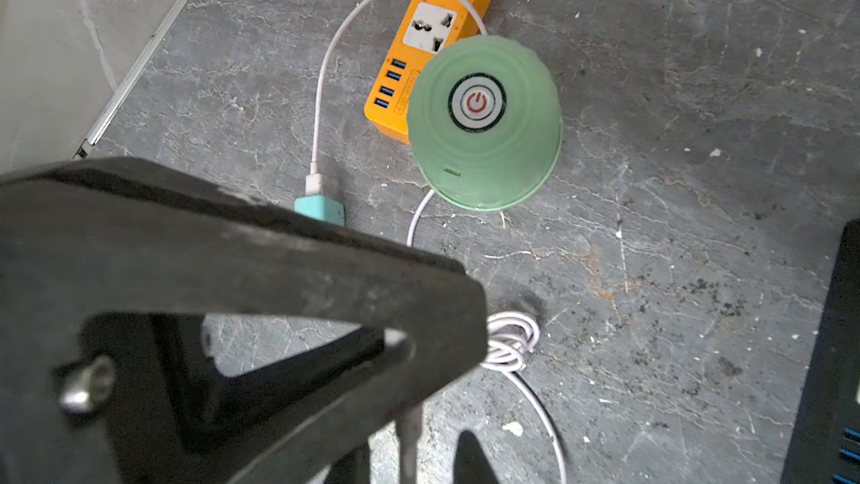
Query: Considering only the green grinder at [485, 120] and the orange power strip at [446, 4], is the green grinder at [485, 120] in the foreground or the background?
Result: The foreground.
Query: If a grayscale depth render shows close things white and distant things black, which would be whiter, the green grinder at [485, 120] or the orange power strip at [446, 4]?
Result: The green grinder.
